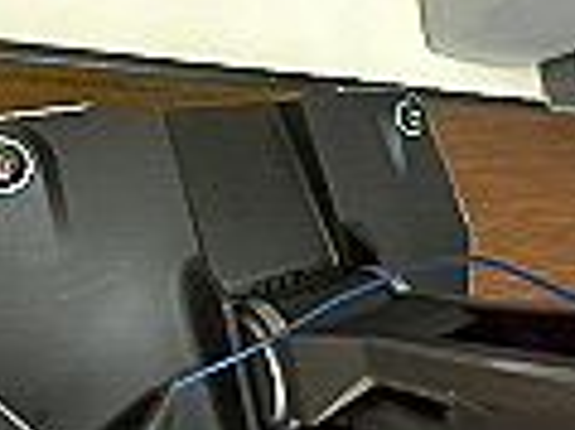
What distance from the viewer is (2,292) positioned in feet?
1.206

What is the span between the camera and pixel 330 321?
397 millimetres

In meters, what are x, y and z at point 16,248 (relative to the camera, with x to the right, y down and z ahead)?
(-0.249, 0.031, 0.380)

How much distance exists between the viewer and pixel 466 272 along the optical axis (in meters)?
0.661

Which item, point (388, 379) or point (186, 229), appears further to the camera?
point (186, 229)

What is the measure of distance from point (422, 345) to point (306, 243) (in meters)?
0.285

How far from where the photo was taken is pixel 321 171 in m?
0.577

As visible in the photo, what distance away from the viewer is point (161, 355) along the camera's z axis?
1.376 ft

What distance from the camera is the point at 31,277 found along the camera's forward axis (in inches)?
15.06

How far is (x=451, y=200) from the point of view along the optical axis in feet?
2.266

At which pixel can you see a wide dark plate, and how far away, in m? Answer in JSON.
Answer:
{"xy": [79, 268], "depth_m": 0.406}

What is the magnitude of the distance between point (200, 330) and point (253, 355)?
2.55 inches

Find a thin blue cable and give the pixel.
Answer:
(514, 272)

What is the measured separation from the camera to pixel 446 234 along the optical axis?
667 mm

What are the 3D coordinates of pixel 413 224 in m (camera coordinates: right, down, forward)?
(0.173, 0.014, 0.634)

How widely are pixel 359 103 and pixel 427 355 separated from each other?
16.89 inches

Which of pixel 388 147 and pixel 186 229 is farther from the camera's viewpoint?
pixel 388 147

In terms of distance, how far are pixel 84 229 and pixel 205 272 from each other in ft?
0.419

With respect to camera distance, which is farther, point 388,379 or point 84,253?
point 84,253
